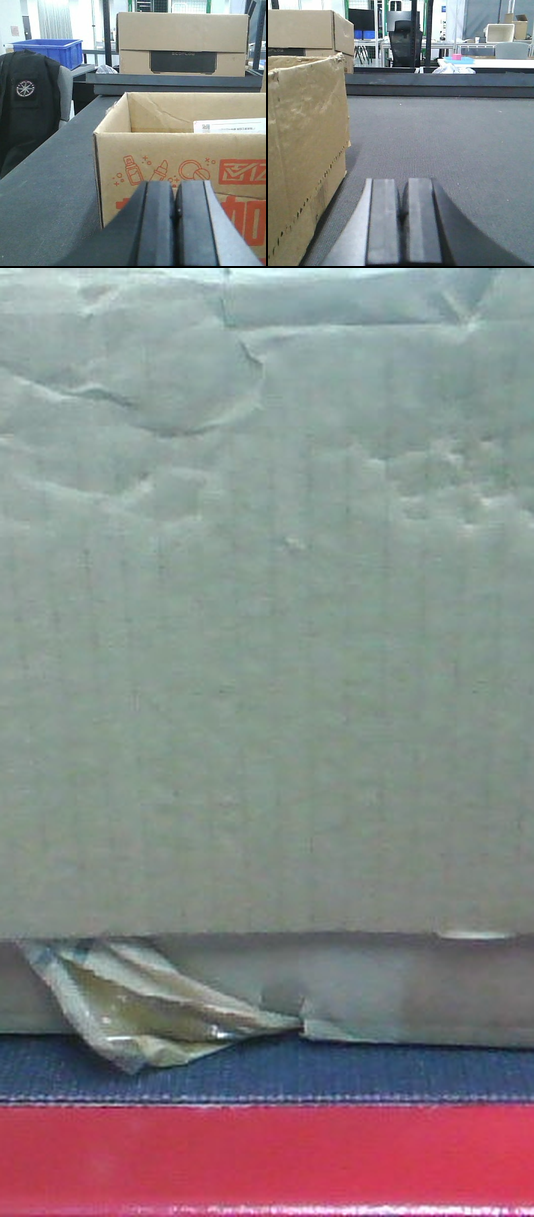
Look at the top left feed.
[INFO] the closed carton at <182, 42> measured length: 460 mm
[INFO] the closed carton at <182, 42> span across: 209 mm
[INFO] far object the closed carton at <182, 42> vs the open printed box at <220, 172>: the closed carton
